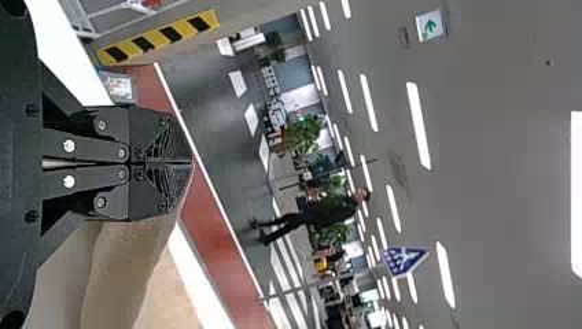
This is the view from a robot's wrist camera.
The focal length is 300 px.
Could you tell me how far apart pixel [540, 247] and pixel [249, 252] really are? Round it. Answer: They're about 10 feet apart.
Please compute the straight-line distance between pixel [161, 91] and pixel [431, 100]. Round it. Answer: Approximately 10 feet.
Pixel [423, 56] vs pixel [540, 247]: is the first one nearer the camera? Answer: No
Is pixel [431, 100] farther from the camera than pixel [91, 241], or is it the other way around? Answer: It's pixel [431, 100].
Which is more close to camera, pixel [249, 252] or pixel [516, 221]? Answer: That would be pixel [516, 221].
